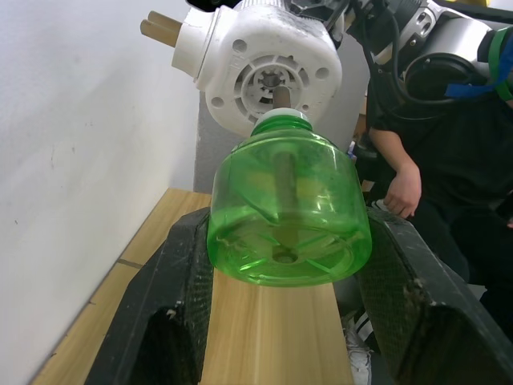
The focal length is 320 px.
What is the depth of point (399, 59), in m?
0.272
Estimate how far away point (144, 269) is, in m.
0.067
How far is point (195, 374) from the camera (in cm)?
6.9
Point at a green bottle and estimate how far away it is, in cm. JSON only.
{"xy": [289, 224], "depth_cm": 7.1}
